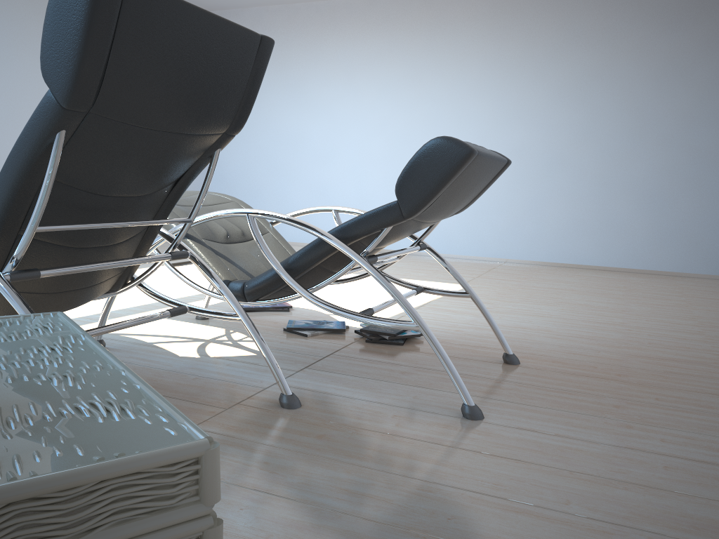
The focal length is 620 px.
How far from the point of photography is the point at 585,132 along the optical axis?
252 inches

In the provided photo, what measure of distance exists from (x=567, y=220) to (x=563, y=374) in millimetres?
4204

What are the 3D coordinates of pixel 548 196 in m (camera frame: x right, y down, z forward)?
(2.01, -0.78, 6.61)

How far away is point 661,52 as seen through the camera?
19.8 ft

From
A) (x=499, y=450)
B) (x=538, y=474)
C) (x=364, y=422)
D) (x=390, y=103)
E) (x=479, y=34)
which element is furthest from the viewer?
(x=390, y=103)

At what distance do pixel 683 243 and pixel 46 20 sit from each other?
6.13 meters

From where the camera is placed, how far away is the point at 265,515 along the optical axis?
1.46 meters

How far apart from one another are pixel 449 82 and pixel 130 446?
6.78 m

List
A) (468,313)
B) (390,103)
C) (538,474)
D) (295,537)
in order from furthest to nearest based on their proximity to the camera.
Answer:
1. (390,103)
2. (468,313)
3. (538,474)
4. (295,537)

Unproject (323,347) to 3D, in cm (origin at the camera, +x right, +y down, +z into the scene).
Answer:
(-17, 37, 299)

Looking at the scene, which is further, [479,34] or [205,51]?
[479,34]

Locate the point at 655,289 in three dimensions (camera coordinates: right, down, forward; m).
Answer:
(2.50, 0.17, 5.26)

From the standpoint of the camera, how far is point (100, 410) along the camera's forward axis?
71cm

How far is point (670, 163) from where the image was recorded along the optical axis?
612 cm

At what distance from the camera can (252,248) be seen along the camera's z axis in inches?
116

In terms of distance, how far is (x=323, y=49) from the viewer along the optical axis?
7454mm

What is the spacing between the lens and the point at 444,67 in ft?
22.6

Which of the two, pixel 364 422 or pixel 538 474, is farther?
pixel 364 422

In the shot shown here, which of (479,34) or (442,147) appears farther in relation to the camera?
(479,34)

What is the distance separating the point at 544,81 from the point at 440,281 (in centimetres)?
270

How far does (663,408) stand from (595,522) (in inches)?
39.1

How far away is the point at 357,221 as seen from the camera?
2270mm

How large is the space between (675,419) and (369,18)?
6134 mm
